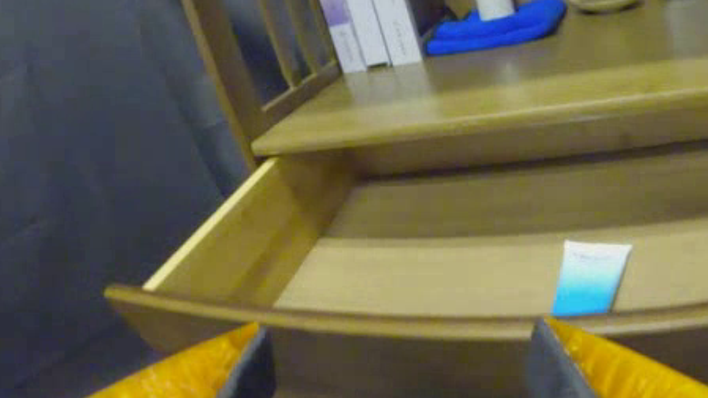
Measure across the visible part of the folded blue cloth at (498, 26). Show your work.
Physical span ≈ 15.2 cm
Endpoints: (428, 40), (563, 15)
Span in the image = √((563 - 428)² + (40 - 15)²) = 137 px
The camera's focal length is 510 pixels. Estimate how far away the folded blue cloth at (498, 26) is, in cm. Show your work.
Depth = focal length × physical span / span in the image = 510 × 15.2 / 137 = 56.6 cm
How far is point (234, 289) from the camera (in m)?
0.335
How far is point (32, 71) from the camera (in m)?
0.875
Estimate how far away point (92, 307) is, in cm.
96.6
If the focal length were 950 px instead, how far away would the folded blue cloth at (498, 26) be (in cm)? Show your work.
Depth = focal length × physical span / span in the image = 950 × 15.2 / 137 = 105.4 cm
